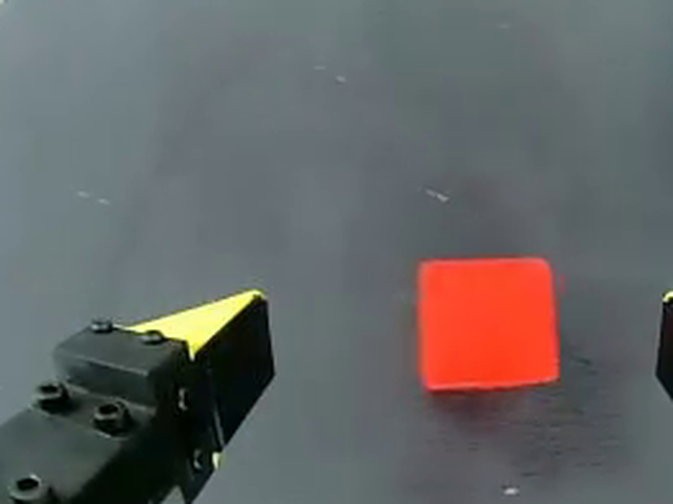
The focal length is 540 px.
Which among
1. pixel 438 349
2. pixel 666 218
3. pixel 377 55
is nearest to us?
pixel 438 349

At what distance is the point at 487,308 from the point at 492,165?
0.189 ft

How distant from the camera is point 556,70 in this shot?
0.164 metres

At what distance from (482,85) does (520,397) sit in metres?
0.100

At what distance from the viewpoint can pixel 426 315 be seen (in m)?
0.119

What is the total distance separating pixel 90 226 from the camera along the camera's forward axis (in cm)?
17.1

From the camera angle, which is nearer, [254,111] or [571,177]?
[571,177]

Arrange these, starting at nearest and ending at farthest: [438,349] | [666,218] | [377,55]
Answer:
[438,349], [666,218], [377,55]

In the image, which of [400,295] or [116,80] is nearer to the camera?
[400,295]

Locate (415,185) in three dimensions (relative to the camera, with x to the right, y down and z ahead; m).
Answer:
(0.024, -0.020, 0.159)

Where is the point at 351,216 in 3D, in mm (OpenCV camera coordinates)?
(5, -11, 159)

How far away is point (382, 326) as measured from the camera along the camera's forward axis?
0.149 metres

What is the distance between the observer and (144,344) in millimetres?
87

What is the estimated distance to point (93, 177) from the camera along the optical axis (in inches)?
6.94

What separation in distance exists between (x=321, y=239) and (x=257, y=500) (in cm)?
7.9

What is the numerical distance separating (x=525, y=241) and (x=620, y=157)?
0.043 m

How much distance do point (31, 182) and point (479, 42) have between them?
0.173 m

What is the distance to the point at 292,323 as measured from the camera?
0.502 ft

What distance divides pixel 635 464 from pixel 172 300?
0.138 metres

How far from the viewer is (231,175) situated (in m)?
0.169

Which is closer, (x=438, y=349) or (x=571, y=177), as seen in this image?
(x=438, y=349)

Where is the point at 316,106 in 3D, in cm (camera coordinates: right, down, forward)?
(-0.7, -4.7, 17.2)

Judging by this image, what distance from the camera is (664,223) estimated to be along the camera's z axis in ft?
0.470
